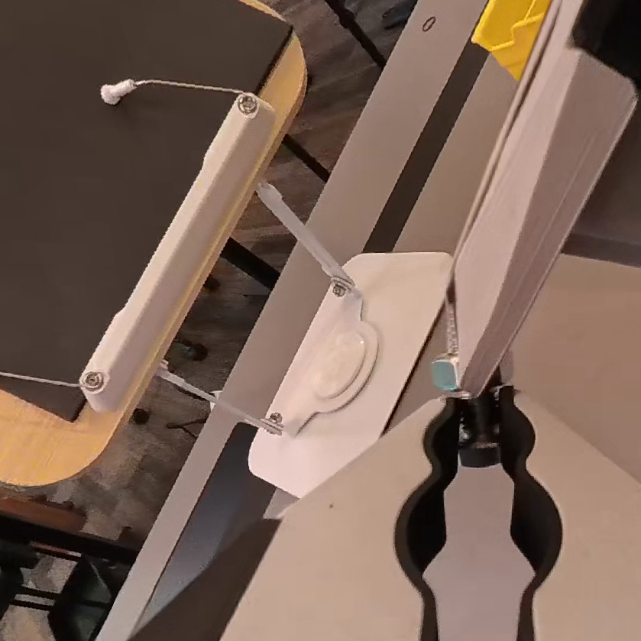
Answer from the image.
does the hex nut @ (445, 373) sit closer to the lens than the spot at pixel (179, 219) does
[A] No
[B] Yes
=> [B]
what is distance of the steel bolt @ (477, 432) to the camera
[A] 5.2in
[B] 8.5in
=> [A]
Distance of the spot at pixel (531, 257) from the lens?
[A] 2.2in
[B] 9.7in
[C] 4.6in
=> [C]
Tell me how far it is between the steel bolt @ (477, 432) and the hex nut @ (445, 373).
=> 0.6in
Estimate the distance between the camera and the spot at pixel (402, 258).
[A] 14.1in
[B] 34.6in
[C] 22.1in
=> [C]
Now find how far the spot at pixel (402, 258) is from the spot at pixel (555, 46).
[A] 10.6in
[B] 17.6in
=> [B]
